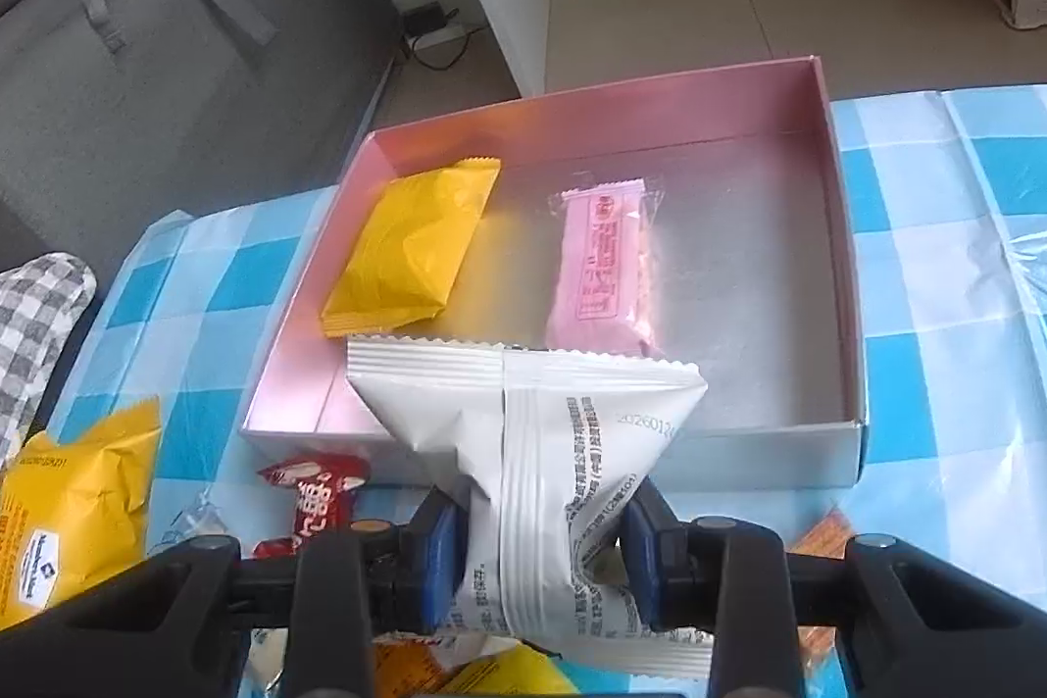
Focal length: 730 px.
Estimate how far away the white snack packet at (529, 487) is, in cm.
13.2
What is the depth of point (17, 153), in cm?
46.0
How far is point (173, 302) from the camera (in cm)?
45.0
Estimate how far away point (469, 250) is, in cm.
38.3
